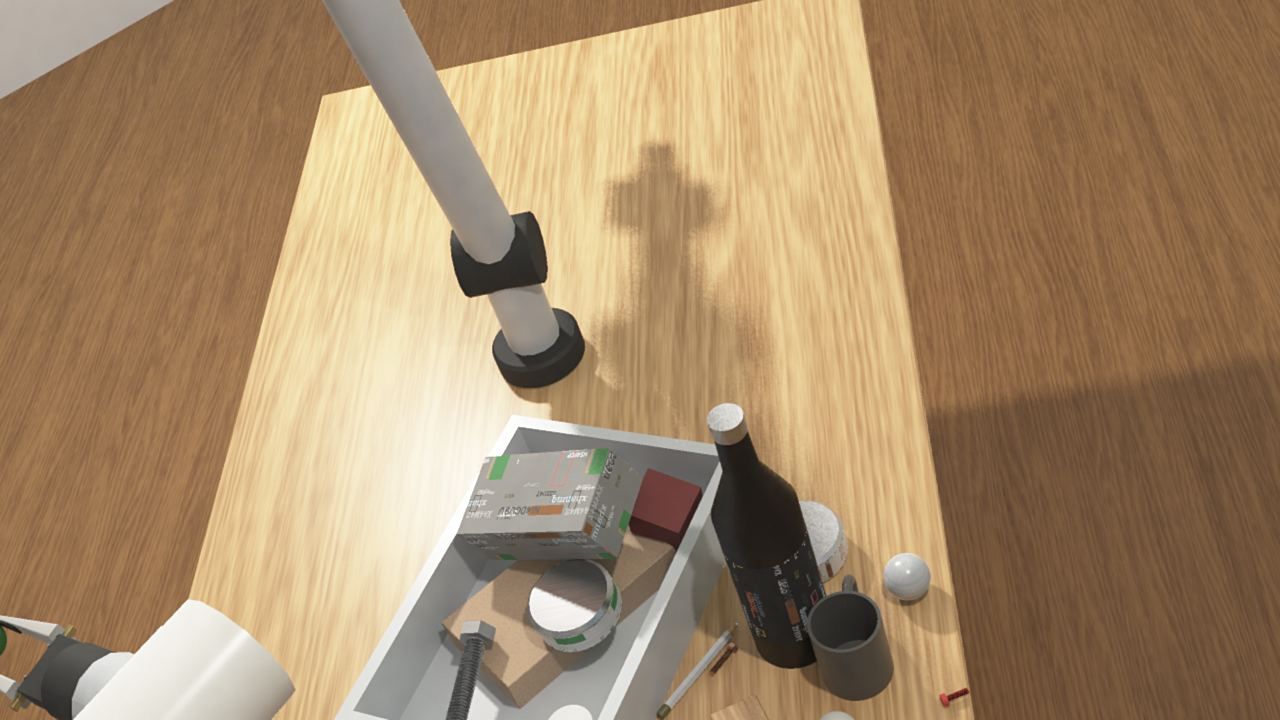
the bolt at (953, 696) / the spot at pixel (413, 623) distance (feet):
1.7
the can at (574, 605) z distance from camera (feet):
4.8
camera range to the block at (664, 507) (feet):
5.0
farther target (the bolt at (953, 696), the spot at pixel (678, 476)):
spot at pixel (678, 476)
